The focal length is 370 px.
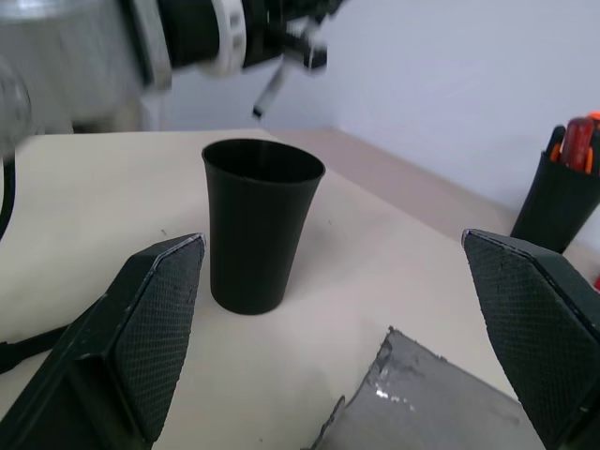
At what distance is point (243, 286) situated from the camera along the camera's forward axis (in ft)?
0.870

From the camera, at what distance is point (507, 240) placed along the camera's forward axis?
0.085 metres

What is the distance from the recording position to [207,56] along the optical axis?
178 millimetres

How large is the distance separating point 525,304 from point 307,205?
0.188 metres

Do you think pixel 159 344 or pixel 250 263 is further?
pixel 250 263

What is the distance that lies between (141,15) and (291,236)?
0.515 ft

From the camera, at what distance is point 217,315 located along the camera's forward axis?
10.90 inches

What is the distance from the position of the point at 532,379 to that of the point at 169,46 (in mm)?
173

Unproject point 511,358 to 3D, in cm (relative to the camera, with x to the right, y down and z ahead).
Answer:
(4.7, 2.9, 7.9)

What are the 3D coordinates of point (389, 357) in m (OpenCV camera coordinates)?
(0.061, 0.086, 0.239)

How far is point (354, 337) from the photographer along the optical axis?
0.899 feet

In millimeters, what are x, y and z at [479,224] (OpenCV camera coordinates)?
(249, 0, 499)

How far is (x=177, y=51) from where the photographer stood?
164 mm

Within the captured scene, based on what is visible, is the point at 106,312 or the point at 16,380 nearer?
the point at 106,312

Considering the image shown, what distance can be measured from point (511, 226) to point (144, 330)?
1.822 ft

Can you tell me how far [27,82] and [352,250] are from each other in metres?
0.305

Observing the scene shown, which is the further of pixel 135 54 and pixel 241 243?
pixel 241 243

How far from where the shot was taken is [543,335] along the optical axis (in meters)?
0.068

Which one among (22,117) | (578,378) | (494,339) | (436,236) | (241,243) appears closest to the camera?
(578,378)

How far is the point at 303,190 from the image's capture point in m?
0.235

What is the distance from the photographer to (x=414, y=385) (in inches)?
9.22

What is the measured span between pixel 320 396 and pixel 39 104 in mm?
206

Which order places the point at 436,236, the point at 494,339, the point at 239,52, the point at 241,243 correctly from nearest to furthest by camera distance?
the point at 494,339, the point at 239,52, the point at 241,243, the point at 436,236
